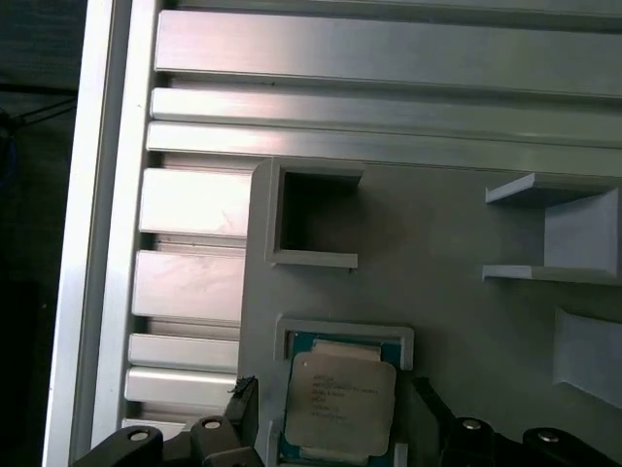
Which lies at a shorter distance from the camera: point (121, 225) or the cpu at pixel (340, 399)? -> The cpu at pixel (340, 399).
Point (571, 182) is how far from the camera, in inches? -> Approximately 5.4 in.
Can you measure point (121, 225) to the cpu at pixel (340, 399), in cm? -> Approximately 12.9 cm.
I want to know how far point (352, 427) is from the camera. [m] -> Approximately 0.156 m.
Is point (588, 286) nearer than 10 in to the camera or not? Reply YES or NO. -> YES.
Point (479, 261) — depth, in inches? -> Approximately 6.8 in.
